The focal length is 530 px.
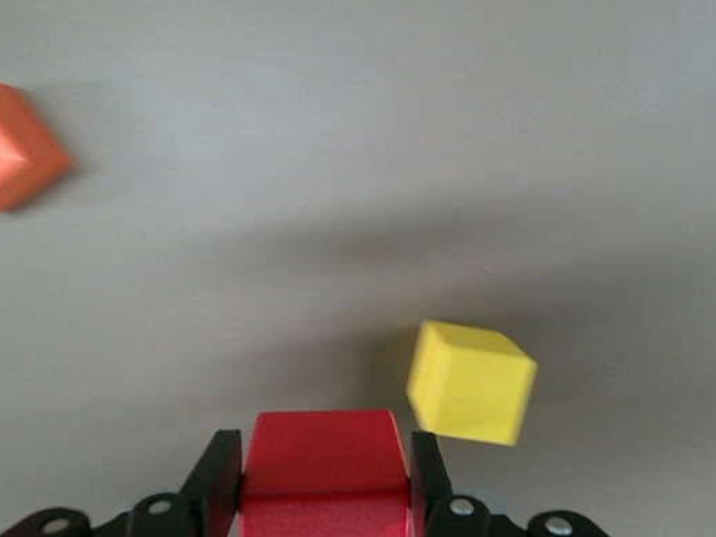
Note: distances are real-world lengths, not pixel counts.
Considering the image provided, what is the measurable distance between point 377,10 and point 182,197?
14.9 centimetres

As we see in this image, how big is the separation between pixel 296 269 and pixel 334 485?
0.569 ft

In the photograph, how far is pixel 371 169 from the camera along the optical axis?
30.3 centimetres

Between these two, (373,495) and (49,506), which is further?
(49,506)

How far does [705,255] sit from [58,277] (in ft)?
1.279

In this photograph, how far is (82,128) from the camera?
0.934ft

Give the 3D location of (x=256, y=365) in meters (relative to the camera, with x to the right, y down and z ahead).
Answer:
(-0.061, 0.058, 0.319)

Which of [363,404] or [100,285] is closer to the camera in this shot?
[100,285]

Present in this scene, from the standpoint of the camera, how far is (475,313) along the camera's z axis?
324mm

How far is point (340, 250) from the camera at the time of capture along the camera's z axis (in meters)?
0.310

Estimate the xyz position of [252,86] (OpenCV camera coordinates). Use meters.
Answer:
(-0.058, -0.100, 0.289)

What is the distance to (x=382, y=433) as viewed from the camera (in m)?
0.179

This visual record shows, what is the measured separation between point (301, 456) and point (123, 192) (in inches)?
7.83

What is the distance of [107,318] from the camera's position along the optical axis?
1.003ft

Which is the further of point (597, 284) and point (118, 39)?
point (597, 284)

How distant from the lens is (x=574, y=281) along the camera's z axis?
32.6 centimetres

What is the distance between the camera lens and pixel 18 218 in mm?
291

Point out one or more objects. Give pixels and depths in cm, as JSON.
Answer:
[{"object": "red block", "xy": [326, 495], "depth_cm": 14.7}]
